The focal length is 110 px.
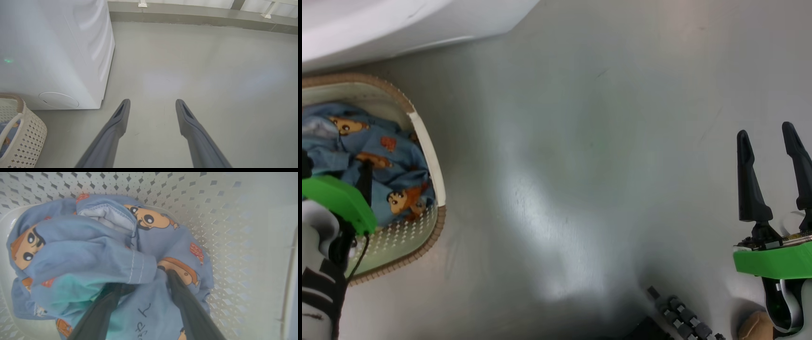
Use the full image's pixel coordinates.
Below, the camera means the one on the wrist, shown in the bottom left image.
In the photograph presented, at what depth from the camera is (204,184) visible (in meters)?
0.150
